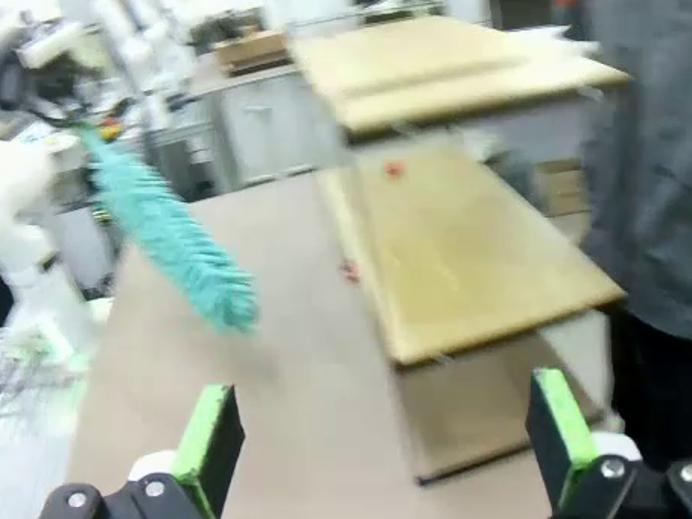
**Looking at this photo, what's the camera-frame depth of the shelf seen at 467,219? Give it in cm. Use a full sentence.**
From the viewpoint of this photo, the shelf seen at 467,219 is 56.5 cm away.

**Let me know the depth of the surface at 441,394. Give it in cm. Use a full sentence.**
In this image, the depth of the surface at 441,394 is roughly 58.1 cm.

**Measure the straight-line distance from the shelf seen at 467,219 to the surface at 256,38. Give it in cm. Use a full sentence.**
The shelf seen at 467,219 and the surface at 256,38 sit about 220.5 cm from each other.

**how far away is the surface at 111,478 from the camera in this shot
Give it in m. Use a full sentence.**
In this image, the depth of the surface at 111,478 is roughly 0.547 m.

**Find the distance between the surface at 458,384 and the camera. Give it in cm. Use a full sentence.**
Relative to the camera, the surface at 458,384 sits at a depth of 58.8 cm.

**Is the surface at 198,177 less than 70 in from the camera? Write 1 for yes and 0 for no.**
0

